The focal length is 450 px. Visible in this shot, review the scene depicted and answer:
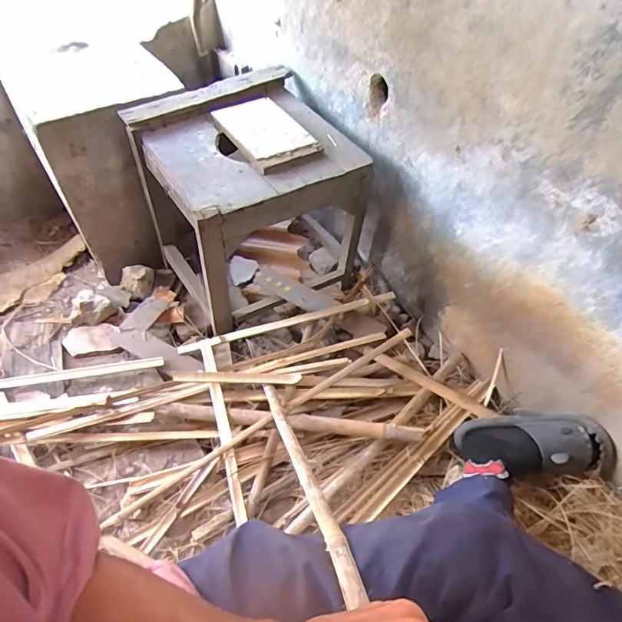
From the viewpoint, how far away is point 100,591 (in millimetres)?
361

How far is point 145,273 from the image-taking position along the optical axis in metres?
1.296

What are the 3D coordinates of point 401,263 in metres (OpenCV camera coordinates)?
(0.239, -0.125, 1.192)

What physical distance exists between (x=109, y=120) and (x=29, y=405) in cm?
67.8

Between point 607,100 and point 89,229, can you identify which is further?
point 89,229

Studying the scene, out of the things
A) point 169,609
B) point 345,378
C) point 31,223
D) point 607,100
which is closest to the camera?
point 169,609

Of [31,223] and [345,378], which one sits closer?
[345,378]

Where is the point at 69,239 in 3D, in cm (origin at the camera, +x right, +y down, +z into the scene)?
(-74.6, -22.2, 139.3)

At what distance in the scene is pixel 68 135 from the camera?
100.6cm

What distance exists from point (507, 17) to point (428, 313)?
2.228ft

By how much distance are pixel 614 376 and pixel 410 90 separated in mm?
676

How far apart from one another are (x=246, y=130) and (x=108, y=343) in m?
0.618

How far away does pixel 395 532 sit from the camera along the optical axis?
551 mm

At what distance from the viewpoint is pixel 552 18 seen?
65.0cm

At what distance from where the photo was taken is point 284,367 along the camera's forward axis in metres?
1.072

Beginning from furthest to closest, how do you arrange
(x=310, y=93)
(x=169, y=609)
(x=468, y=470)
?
(x=310, y=93)
(x=468, y=470)
(x=169, y=609)

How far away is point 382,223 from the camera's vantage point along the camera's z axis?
47.04 inches

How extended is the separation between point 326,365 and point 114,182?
2.279ft

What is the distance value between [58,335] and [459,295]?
1022mm

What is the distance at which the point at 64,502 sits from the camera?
392 millimetres

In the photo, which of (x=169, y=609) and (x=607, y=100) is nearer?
(x=169, y=609)

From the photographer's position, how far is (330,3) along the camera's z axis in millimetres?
996

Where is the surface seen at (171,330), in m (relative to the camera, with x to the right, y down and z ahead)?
(-0.369, 0.052, 1.195)
